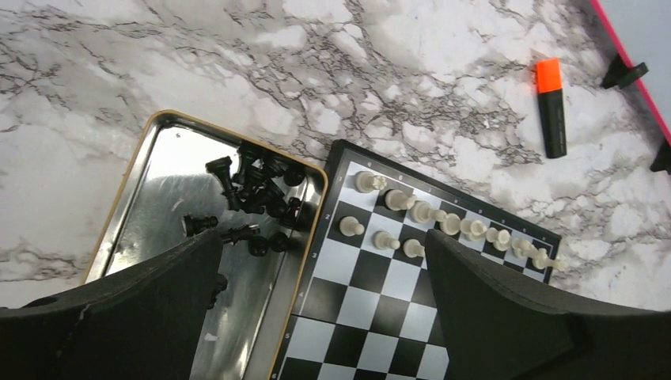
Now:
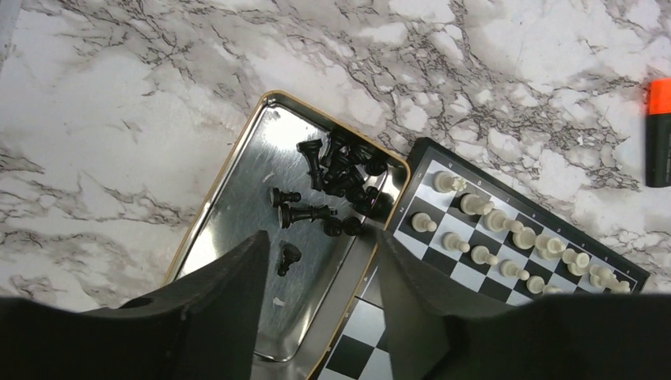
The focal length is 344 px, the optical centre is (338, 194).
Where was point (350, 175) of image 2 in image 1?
[267, 189]
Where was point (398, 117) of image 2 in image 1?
[310, 122]
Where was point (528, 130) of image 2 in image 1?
[439, 119]
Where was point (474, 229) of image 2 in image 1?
[402, 223]
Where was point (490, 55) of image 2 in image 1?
[393, 51]
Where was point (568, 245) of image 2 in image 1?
[490, 224]
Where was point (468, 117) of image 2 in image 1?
[380, 114]
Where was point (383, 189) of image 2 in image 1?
[305, 198]
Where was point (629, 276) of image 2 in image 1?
[545, 242]
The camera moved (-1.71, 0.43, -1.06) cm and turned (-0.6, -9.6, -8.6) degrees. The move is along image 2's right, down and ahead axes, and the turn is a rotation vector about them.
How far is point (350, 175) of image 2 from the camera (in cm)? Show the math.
Match in image 1: (267, 189)
Lens distortion: small
Without the rotation = (267, 189) rotated by (0.6, 9.6, 8.6) degrees = (327, 179)
Disparity in x = 327 − 350 = -23 px
Pixels from centre = 327 − 338 = -11 px
Depth = (focal length × move right − pixels from centre × move ahead) ÷ disparity = (344 × (-1.71) − (-11) × (-1.06)) ÷ (-23) = (-588.24 − 11.66) ÷ (-23) = -599.9 ÷ (-23) = 26.1 cm
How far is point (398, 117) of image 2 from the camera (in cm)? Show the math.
Match in image 1: (310, 122)
Lens distortion: small
Without the rotation = (310, 122) rotated by (0.6, 9.6, 8.6) degrees = (379, 119)
Disparity in x = 379 − 398 = -19 px
Pixels from centre = 379 − 338 = 41 px
Depth = (focal length × move right − pixels from centre × move ahead) ÷ disparity = (344 × (-1.71) − 41 × (-1.06)) ÷ (-19) = (-588.24 − (-43.46)) ÷ (-19) = -544.78 ÷ (-19) = 28.7 cm
